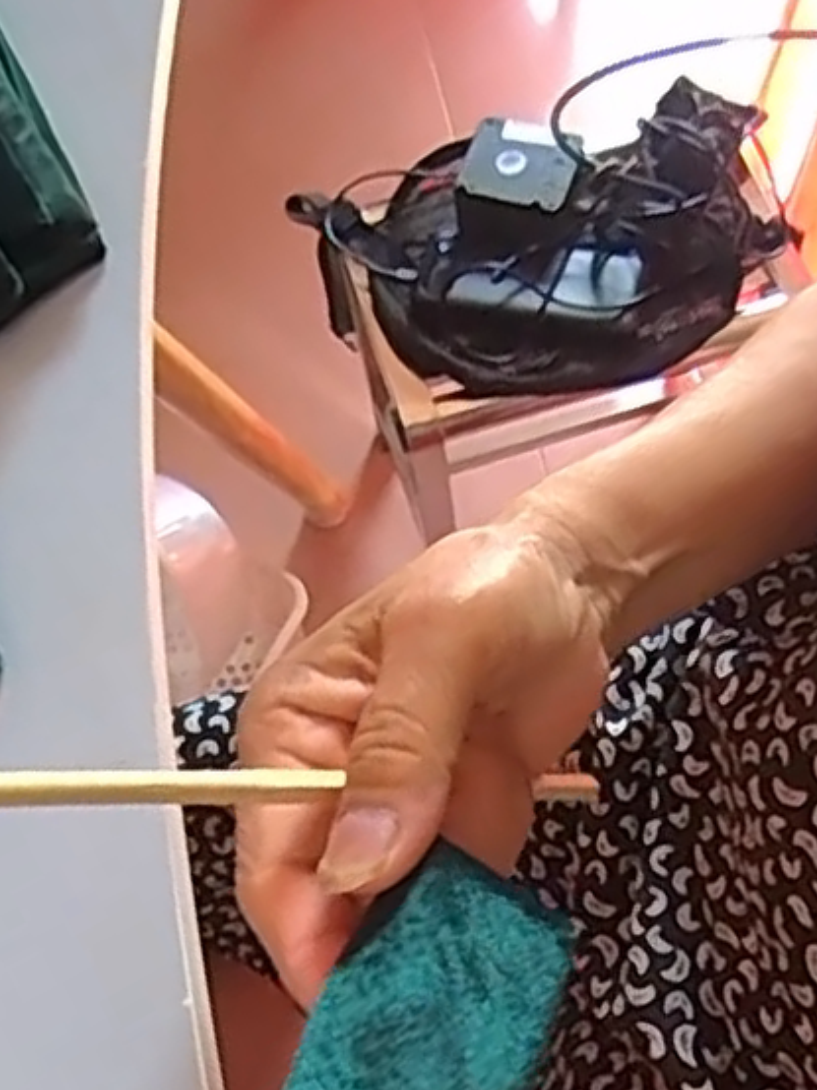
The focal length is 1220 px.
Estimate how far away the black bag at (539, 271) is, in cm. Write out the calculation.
Endpoints: (339, 335), (777, 216)
Actual size ≈ 31.6 cm
Size in pixels = √((777 − 339)² + (335 − 216)²) = 454 px
Depth = focal length × actual size / size in pixels = 1220 × 31.6 / 454 = 84.9 cm
